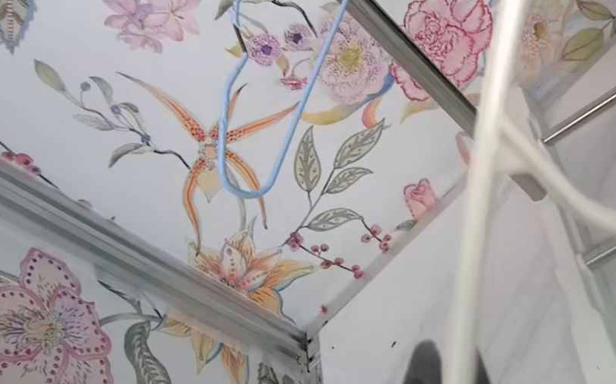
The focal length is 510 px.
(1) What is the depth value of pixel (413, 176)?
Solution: Approximately 72 centimeters.
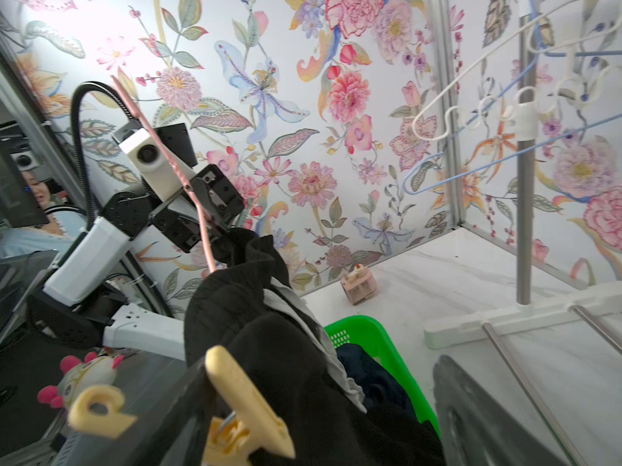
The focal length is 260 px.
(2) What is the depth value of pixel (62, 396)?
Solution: Approximately 74 centimeters.
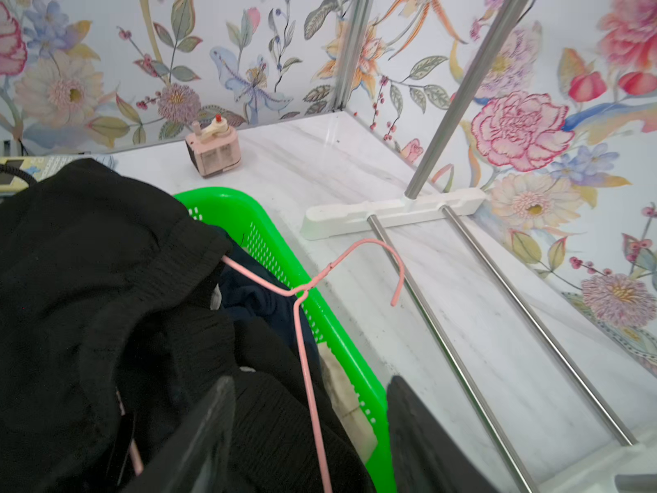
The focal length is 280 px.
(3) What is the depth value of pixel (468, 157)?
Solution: Approximately 60 centimeters.
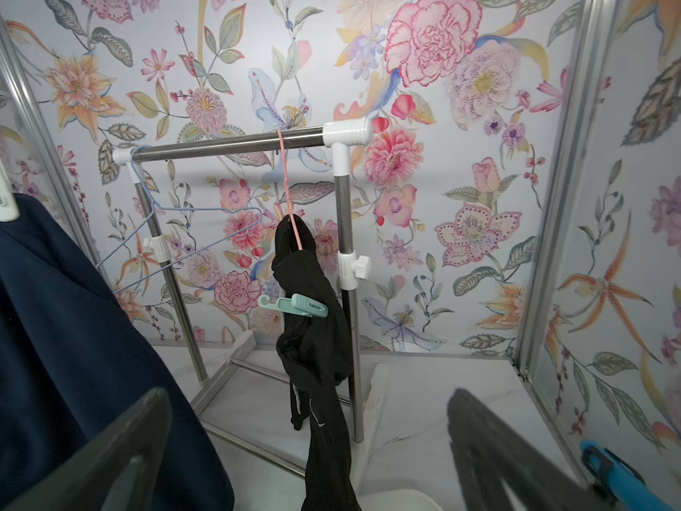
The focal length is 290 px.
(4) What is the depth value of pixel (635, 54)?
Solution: Approximately 47 centimeters.
